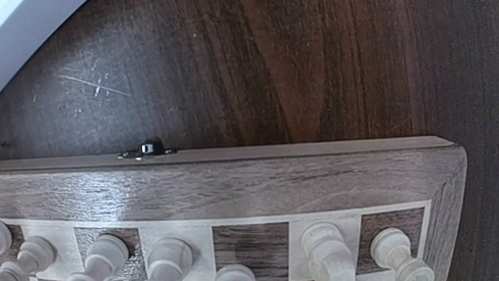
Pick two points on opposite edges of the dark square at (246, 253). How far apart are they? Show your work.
Physical size ≈ 3.0 cm
Opposite edges: (215, 253), (288, 253)
Size in the image = 288 - 215 = 73 px
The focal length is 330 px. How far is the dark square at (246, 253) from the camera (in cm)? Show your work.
Distance from the camera = focal length * physical size / size in the image = 330 * 3.0 / 73 = 13.6 cm
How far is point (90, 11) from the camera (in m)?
0.135
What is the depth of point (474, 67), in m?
0.132
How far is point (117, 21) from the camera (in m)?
0.136
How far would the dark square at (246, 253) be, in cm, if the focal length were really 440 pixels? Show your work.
Distance from the camera = focal length * physical size / size in the image = 440 * 3.0 / 73 = 18.1 cm
